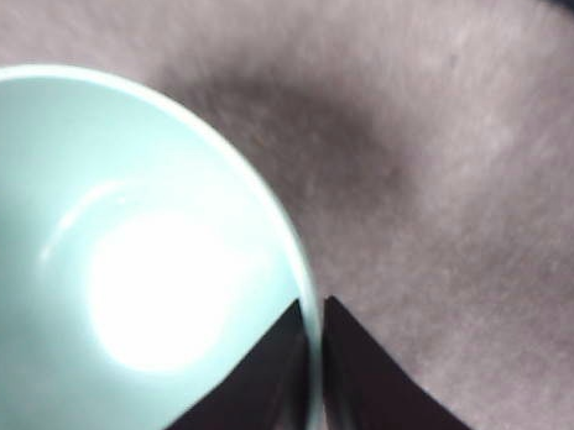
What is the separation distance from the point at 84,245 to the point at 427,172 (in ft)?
0.331

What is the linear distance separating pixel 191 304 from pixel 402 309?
6.0 centimetres

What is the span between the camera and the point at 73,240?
0.165 metres

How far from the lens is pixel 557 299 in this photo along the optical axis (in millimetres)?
149

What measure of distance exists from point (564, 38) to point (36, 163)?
0.145 m

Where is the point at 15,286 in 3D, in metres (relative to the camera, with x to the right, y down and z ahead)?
(-0.076, 0.020, 0.163)

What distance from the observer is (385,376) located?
88mm

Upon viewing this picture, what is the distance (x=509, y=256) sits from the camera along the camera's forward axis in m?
0.151

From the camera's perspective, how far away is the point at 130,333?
0.545 feet

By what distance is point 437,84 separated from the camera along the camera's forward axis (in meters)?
0.155

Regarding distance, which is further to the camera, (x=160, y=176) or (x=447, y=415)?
(x=160, y=176)

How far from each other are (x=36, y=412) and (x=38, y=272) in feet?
0.124

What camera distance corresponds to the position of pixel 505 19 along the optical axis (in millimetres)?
151

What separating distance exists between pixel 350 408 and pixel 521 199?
9.1 cm

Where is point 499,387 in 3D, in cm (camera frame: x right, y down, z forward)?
(5.8, 4.7, 15.2)

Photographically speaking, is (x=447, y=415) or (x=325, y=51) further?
(x=325, y=51)

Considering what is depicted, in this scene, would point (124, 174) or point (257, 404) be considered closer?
point (257, 404)

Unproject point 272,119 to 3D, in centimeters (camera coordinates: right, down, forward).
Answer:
(-0.4, -2.9, 16.6)

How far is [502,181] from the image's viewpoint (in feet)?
0.496

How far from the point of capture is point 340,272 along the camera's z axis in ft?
0.531

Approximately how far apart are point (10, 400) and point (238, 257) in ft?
0.236
